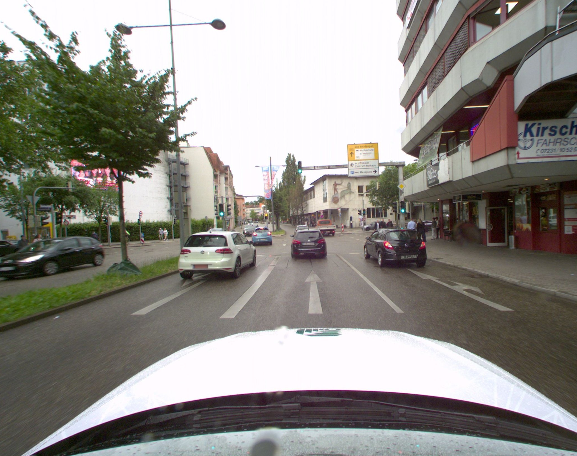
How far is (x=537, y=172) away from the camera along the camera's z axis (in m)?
7.86

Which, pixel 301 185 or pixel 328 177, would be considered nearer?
pixel 328 177

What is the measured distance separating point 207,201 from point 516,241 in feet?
223

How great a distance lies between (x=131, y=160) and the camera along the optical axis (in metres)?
8.20

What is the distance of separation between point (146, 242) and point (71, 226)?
1188 cm

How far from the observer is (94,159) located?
8.11m

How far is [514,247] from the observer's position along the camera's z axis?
11.9 meters

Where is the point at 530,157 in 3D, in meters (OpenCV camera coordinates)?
(7.46, -2.15, 7.59)

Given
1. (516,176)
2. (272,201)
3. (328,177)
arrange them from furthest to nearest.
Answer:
(328,177) → (272,201) → (516,176)

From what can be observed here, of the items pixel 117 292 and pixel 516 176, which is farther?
pixel 516 176

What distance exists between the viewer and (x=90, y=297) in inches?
248

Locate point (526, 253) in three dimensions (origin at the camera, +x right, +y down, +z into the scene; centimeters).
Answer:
(980, 105, 1021)

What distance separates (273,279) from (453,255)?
27.3 ft

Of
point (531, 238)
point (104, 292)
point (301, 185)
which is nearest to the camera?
point (104, 292)

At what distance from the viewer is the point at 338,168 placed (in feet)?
60.1

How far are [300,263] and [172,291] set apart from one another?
5284mm

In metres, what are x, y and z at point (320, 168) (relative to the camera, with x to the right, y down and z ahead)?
(2.31, -4.05, 18.53)

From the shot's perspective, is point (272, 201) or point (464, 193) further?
point (272, 201)

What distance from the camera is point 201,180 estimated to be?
71.9m

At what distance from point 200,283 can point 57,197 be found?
28490mm

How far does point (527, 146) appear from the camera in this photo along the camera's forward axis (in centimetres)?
761

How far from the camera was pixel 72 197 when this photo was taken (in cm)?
2770

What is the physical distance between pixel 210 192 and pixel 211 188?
3.23ft
